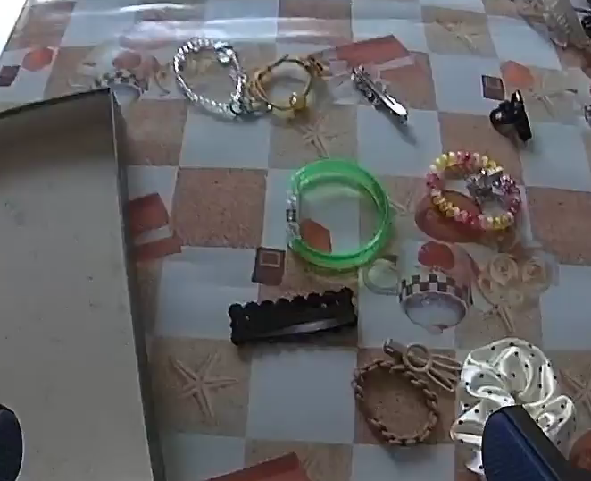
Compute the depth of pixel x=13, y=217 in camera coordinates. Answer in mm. 378 millimeters
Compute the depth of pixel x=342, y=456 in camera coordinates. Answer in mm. 324 millimeters
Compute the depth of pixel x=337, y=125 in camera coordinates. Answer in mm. 423 millimeters
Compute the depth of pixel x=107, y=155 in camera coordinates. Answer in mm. 403 millimeters
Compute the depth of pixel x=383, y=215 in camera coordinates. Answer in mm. 388 millimeters
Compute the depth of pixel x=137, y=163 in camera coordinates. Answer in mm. 407 millimeters
